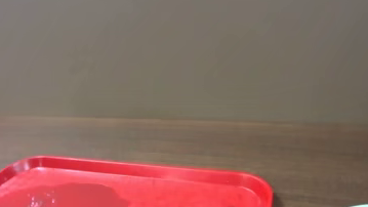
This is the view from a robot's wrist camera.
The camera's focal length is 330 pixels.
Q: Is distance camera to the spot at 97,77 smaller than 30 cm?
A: no
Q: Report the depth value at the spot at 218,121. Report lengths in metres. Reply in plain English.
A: The depth of the spot at 218,121 is 0.648 m.
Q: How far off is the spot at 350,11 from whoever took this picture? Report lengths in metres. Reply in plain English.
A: The distance between the lens and the spot at 350,11 is 0.523 m.
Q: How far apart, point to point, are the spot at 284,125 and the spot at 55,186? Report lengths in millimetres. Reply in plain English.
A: From the spot at 284,125 to the spot at 55,186 it is 397 mm.
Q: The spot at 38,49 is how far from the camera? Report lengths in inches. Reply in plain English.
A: Relative to the camera, the spot at 38,49 sits at a depth of 27.9 in.
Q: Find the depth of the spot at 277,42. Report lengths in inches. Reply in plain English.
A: Along the camera's viewing axis, the spot at 277,42 is 22.4 in out.
